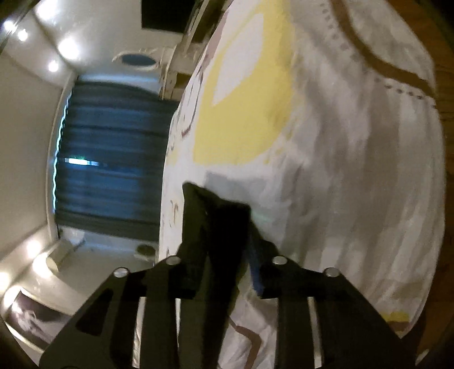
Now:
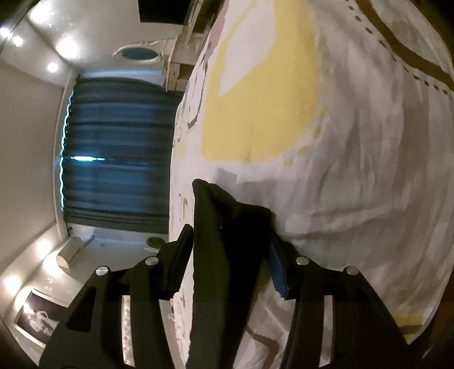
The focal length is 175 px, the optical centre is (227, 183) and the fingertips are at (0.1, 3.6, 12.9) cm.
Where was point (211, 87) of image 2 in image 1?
[205, 97]
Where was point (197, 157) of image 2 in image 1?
[189, 164]
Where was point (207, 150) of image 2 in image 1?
[199, 156]
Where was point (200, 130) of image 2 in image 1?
[193, 139]
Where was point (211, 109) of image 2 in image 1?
[204, 118]
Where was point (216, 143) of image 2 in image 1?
[206, 147]
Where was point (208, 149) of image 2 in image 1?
[199, 156]
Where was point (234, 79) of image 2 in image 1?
[224, 90]
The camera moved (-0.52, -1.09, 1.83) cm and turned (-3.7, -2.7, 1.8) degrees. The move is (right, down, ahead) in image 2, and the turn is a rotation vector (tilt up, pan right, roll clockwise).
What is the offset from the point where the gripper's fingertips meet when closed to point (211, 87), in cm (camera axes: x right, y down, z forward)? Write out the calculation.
In image 1: (205, 97)
Lens distortion: too large to triangulate
Estimated depth ≈ 27.0 cm
Right of the camera ≈ -2.8 cm
Down from the camera ≈ -16.7 cm
From the fingertips = (right, down, depth) - fingertips = (-2.8, -16.7, 27.0) - (0.1, 3.6, 12.9) = (-2.9, -20.3, 14.1) cm
Between the fingers? no
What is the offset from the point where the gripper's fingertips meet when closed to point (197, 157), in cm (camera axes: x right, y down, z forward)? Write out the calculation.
In image 1: (189, 164)
Lens distortion: small
Corrected for the turn = (189, 164) rotated by (3.7, 2.7, -1.8) degrees = (197, 154)
Parallax in y = 154 - 157 = -3 px, too small to triangulate
Estimated depth ≈ 33.2 cm
Right of the camera ≈ -5.8 cm
Down from the camera ≈ -5.1 cm
From the fingertips = (right, down, depth) - fingertips = (-5.8, -5.1, 33.2) - (0.1, 3.6, 12.9) = (-5.9, -8.7, 20.3) cm
Between the fingers? no
